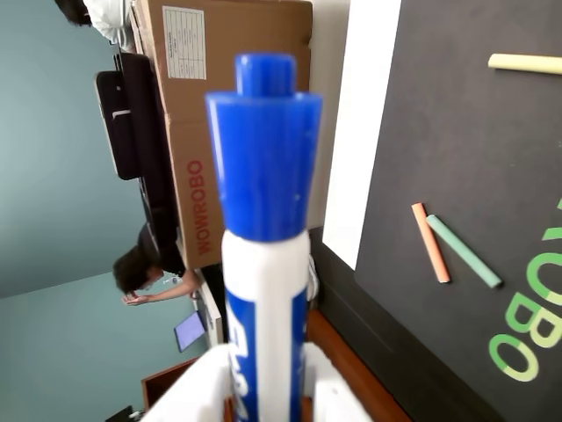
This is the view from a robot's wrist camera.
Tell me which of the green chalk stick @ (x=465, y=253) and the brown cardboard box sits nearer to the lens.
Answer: green chalk stick
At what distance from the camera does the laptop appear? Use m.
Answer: 1.903
